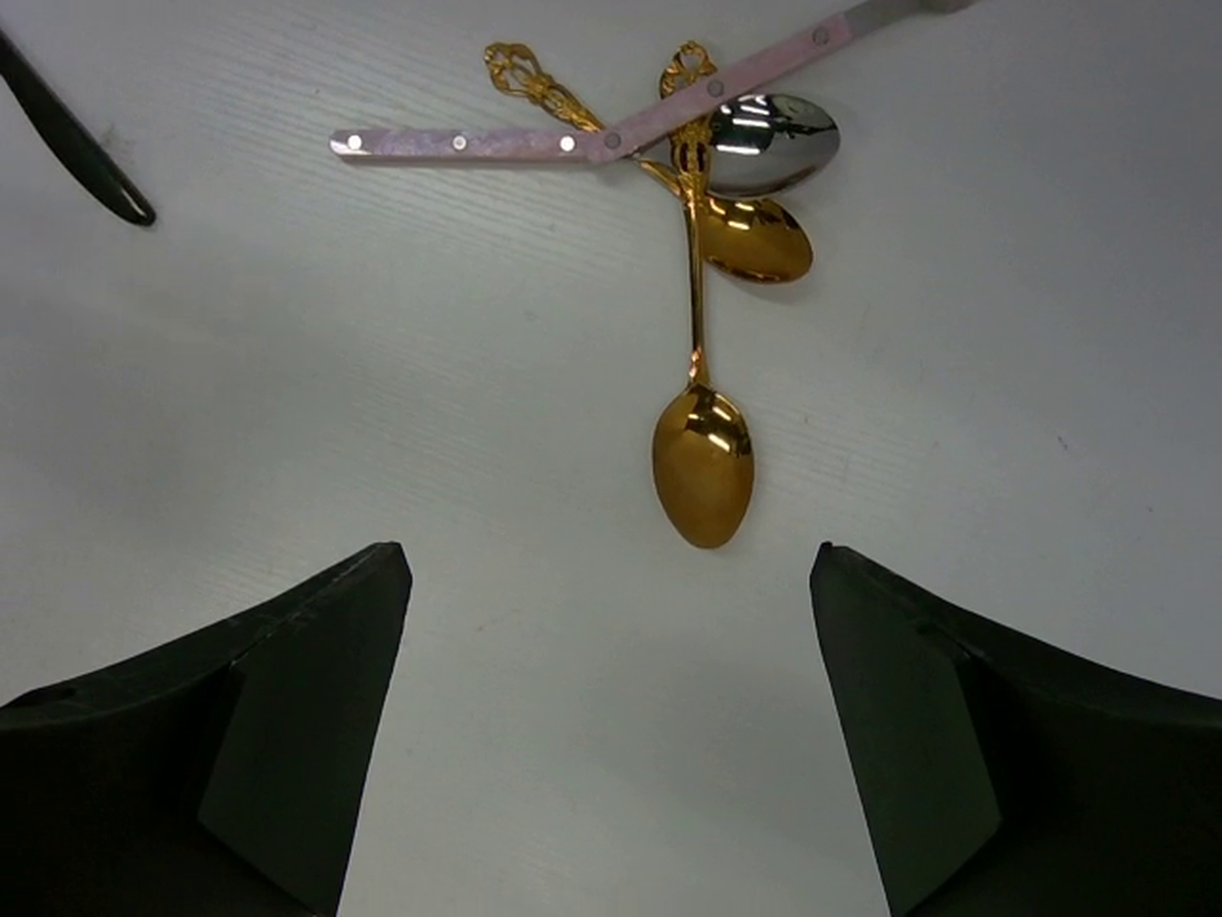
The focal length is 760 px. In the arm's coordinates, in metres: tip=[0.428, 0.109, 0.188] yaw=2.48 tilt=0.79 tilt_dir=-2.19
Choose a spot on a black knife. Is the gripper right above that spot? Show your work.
Black knife: at (69, 142)
Going straight down, the gripper lands at: (631, 477)
Gap right in the image ≈ -0.247 m
Gap up in the image ≈ 0.150 m
Image right, in the arm's axes = (cos(yaw), sin(yaw)) = (cos(2.48), sin(2.48)) = (-0.789, 0.614)
Image up, in the arm's axes = (-sin(yaw), cos(yaw)) = (-0.614, -0.789)
Move = gap right × image right + gap up × image up = -0.247 × (-0.789, 0.614) + 0.150 × (-0.614, -0.789) = (0.103, -0.270) m
Target = tip + move = (0.428, 0.109) + (0.103, -0.270) = (0.531, -0.161) m
Distance to move = √(0.103² + (-0.270)²) = 0.289 m
Lined up (within 0.02 m)? 0.289 ≥ 0.02, so no
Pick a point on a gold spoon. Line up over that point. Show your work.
Gold spoon: at (757, 243)
Going straight down, the gripper lands at: (631, 477)
Gap right in the image ≈ 0.051 m
Gap up in the image ≈ 0.096 m
Image right, in the arm's axes = (cos(yaw), sin(yaw)) = (cos(2.48), sin(2.48)) = (-0.789, 0.614)
Image up, in the arm's axes = (-sin(yaw), cos(yaw)) = (-0.614, -0.789)
Move = gap right × image right + gap up × image up = 0.051 × (-0.789, 0.614) + 0.096 × (-0.614, -0.789) = (-0.099, -0.044) m
Target = tip + move = (0.428, 0.109) + (-0.099, -0.044) = (0.329, 0.065) m
Distance to move = √((-0.099)² + (-0.044)²) = 0.108 m
Lined up already (within 0.02 m)? 0.108 ≥ 0.02, so no
